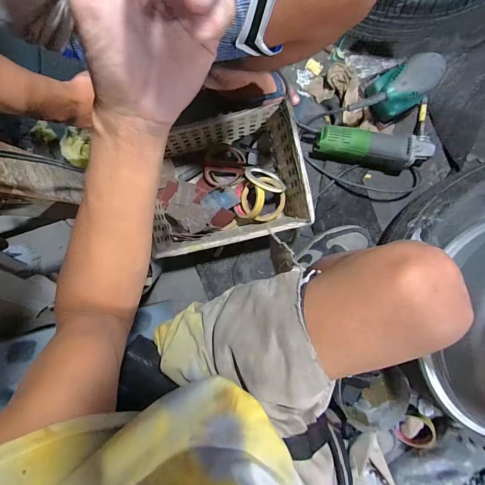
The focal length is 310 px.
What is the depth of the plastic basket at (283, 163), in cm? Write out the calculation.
Endpoints: (155, 210), (307, 172)
Actual span ≈ 34.1 cm
Span in the image = √((307 − 155)² + (210 − 172)²) = 157 px
Depth = focal length × actual span ÷ span in the image = 310 × 34.1 ÷ 157 = 67.3 cm
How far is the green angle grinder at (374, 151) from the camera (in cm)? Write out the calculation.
Endpoints: (314, 142), (433, 155)
Actual span ≈ 26.2 cm
Span in the image = √((433 − 314)² + (155 − 142)²) = 120 px
Depth = focal length × actual span ÷ span in the image = 310 × 26.2 ÷ 120 = 67.7 cm
